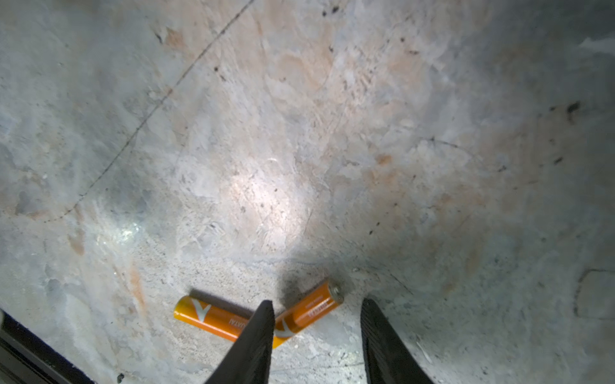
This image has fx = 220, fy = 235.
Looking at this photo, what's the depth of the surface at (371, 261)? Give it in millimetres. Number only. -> 90
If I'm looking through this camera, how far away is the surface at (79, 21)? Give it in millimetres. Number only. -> 91
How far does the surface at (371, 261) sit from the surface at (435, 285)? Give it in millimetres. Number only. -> 26
